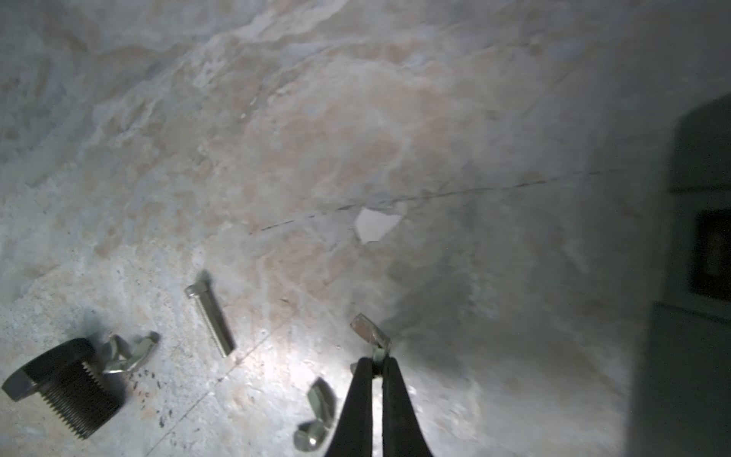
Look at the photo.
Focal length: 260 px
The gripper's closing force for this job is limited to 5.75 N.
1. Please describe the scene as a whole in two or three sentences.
A marbled surface in grey and pinkish-beige tones fills most of the view, with a large dark bolt, a slim metal screw and small silver metal parts lying towards the lower left and centre. The dark tips of a gripper enter from the bottom edge, close to a small metal piece. A blurred, dark grey-green object stands along the right side.
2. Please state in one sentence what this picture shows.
The picture shows a gripper above a marbled surface on which several small pieces of metal hardware are scattered.
3. In the actual world, the small silver metal wing nut at pixel (369, 329) is how far from pixel (522, 292)?
0.069 m
4. Can you tell how far the marbled tabletop at pixel (356, 118) is from the camera?
0.117 m
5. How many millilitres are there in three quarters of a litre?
There are 750 millilitres in three quarters of a litre.
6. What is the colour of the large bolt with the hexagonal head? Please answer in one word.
Black
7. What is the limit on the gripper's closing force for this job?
5.75 N
